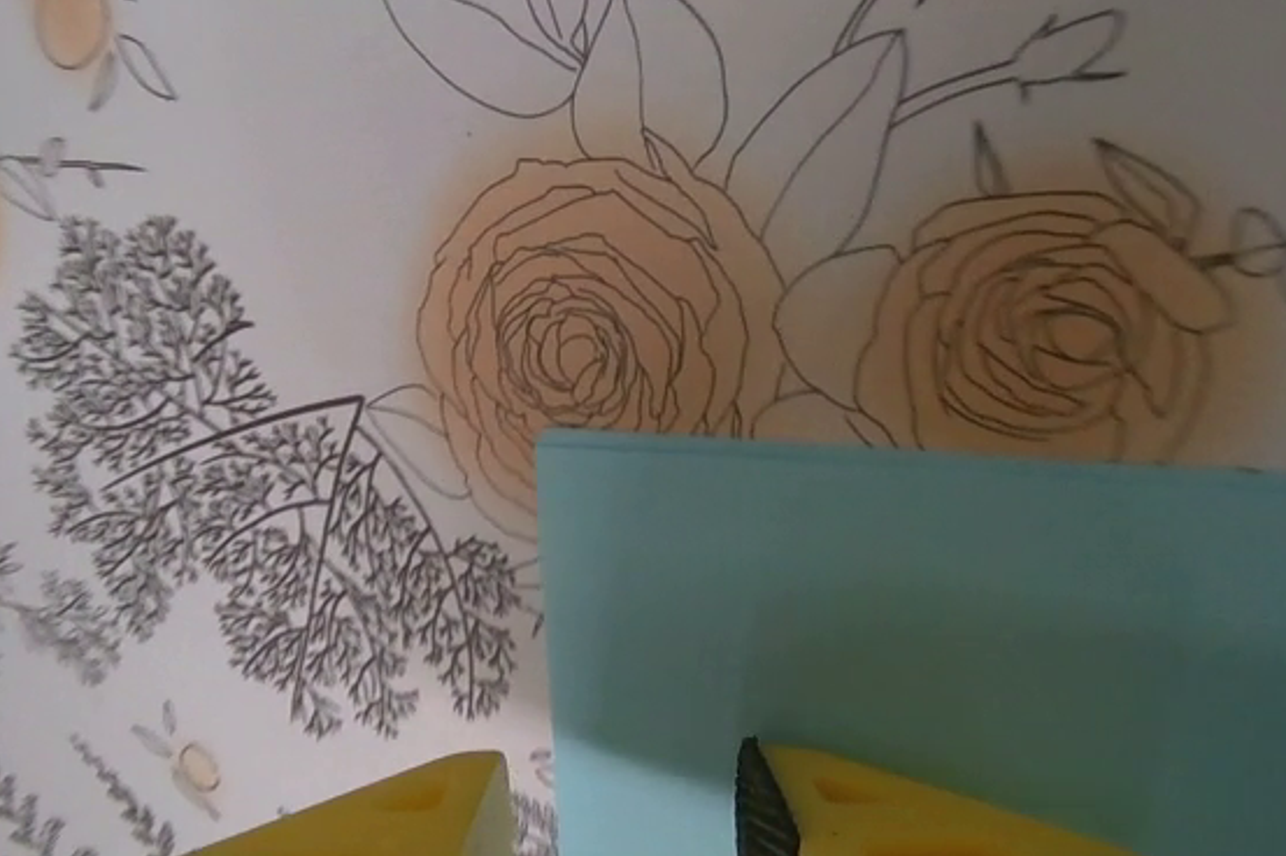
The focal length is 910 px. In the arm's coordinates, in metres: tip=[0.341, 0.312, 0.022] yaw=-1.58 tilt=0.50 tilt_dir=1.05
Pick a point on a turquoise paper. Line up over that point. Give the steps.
Turquoise paper: at (1101, 650)
Where the gripper would land: (651, 760)
Error right in the picture ≈ 0.042 m
Error up in the picture ≈ 0.020 m
Picture right, in the arm's axes = (cos(yaw), sin(yaw)) = (cos(-1.58), sin(-1.58)) = (-0.009, -1.000)
Picture up, in the arm's axes = (-sin(yaw), cos(yaw)) = (1.000, -0.009)
Move = error right × picture right + error up × picture up = 0.042 × (-0.009, -1.000) + 0.020 × (1.000, -0.009) = (0.020, -0.042) m
New position = tip + move = (0.341, 0.312) + (0.020, -0.042) = (0.361, 0.270) m
Distance to move = √(0.020² + (-0.042)²) = 0.047 m
Lined up to begin with (within 0.02 m)? 0.047 ≥ 0.02, so no
